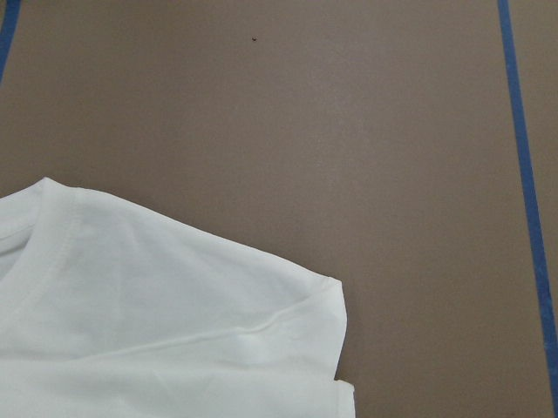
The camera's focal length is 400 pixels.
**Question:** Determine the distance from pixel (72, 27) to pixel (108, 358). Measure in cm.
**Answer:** 24.3 centimeters

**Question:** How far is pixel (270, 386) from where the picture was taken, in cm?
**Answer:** 24.7 centimeters

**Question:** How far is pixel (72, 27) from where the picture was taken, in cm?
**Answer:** 30.5 centimeters

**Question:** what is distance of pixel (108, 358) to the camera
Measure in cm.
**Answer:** 24.4 centimeters

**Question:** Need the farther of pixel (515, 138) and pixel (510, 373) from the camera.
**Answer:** pixel (515, 138)

